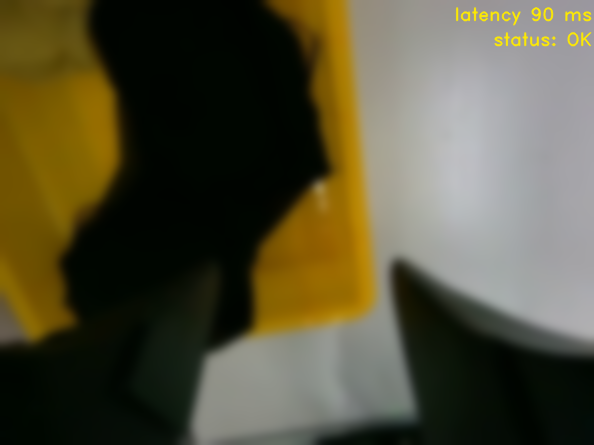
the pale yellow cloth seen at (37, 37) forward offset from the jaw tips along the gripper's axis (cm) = 14
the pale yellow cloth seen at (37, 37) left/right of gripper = left
